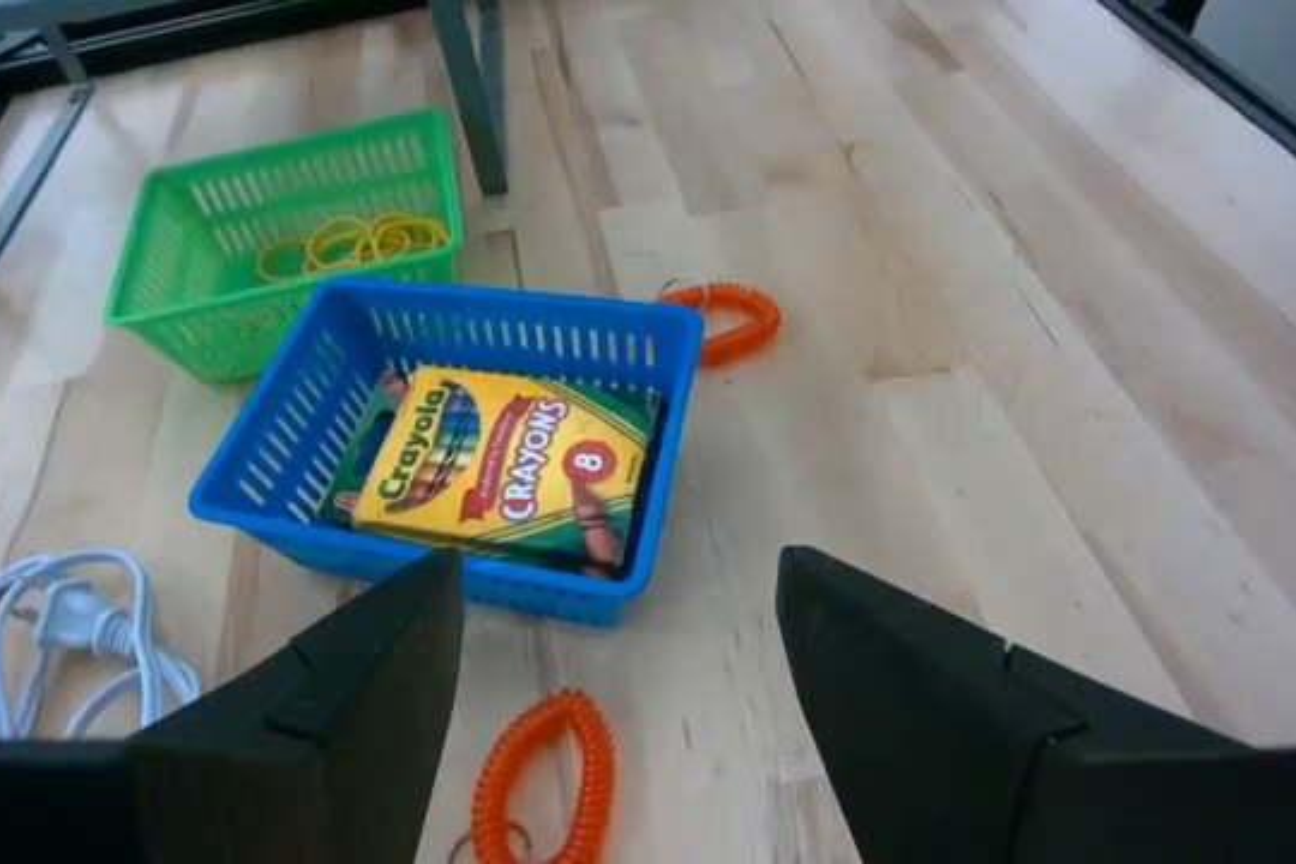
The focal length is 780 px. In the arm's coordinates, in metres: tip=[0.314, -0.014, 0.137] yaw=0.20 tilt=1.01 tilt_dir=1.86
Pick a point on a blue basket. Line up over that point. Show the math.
Blue basket: at (380, 325)
Going straight down, the gripper lands at: (663, 812)
Error right in the picture ≈ -0.097 m
Error up in the picture ≈ 0.177 m
Picture right, in the arm's axes = (cos(yaw), sin(yaw)) = (cos(0.20), sin(0.20)) = (0.980, 0.199)
Picture up, in the arm's axes = (-sin(yaw), cos(yaw)) = (-0.199, 0.980)
Move = error right × picture right + error up × picture up = -0.097 × (0.980, 0.199) + 0.177 × (-0.199, 0.980) = (-0.130, 0.154) m
Goal = tip + move = (0.314, -0.014) + (-0.130, 0.154) = (0.184, 0.140) m
Length of the move = √((-0.130)² + 0.154²) = 0.202 m
Lined up already (within 0.02 m)? 0.202 ≥ 0.02, so no
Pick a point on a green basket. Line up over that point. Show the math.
Green basket: at (246, 200)
Going straight down, the gripper lands at: (663, 812)
Error right in the picture ≈ -0.184 m
Error up in the picture ≈ 0.284 m
Picture right, in the arm's axes = (cos(yaw), sin(yaw)) = (cos(0.20), sin(0.20)) = (0.980, 0.199)
Picture up, in the arm's axes = (-sin(yaw), cos(yaw)) = (-0.199, 0.980)
Move = error right × picture right + error up × picture up = -0.184 × (0.980, 0.199) + 0.284 × (-0.199, 0.980) = (-0.237, 0.242) m
Goal = tip + move = (0.314, -0.014) + (-0.237, 0.242) = (0.077, 0.228) m
Length of the move = √((-0.237)² + 0.242²) = 0.339 m
Lined up already (within 0.02 m)? 0.339 ≥ 0.02, so no
